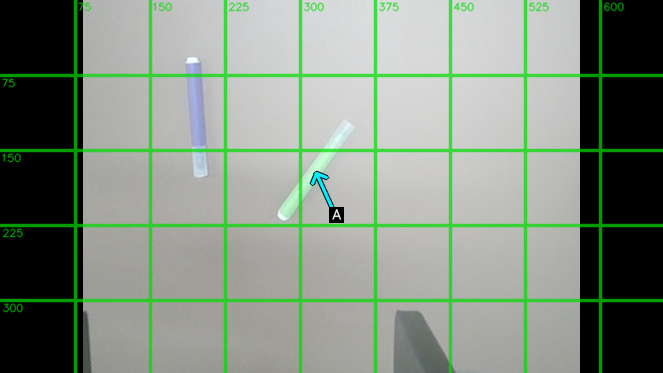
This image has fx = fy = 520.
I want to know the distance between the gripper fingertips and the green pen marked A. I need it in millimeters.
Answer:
Around 406 mm
